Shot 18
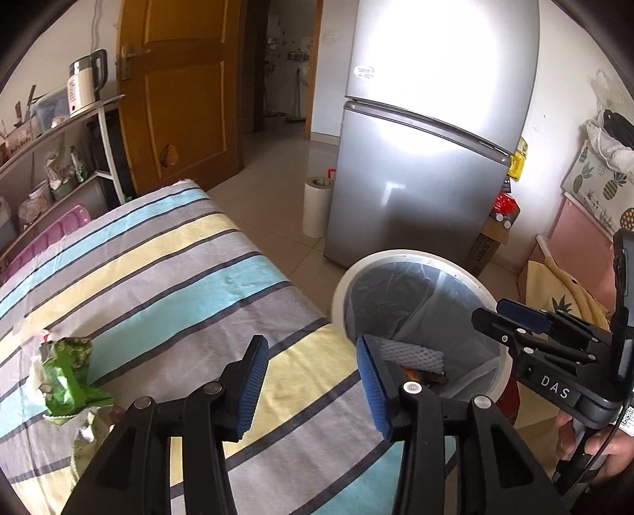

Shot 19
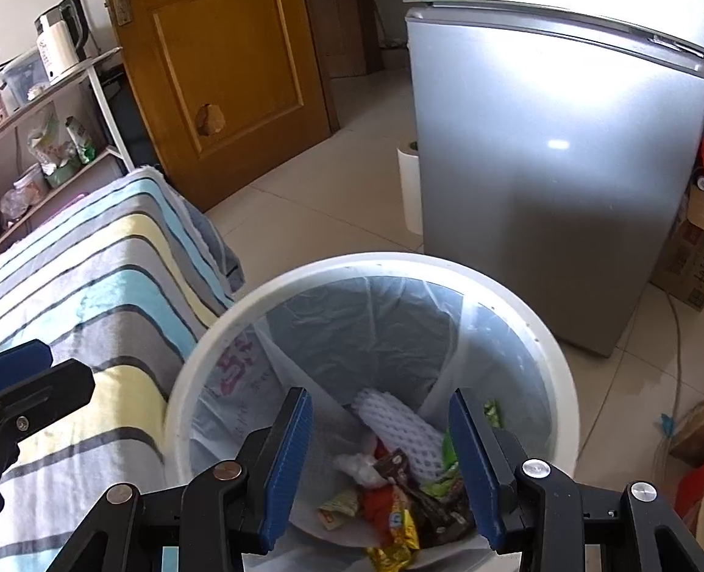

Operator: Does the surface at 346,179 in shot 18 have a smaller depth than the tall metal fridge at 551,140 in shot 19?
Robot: no
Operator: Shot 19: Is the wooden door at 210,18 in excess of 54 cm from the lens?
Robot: yes
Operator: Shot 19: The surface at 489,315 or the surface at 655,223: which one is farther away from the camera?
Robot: surface at 655,223
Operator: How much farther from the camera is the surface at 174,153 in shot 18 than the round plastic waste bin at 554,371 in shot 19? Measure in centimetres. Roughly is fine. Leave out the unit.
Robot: 87
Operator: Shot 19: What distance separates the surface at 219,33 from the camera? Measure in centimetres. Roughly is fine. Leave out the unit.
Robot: 107
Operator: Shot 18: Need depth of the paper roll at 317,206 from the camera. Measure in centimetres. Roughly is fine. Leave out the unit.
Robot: 100
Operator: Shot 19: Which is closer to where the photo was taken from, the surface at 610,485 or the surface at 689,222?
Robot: surface at 610,485
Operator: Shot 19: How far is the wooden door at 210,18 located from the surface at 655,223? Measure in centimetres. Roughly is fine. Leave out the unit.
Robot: 141
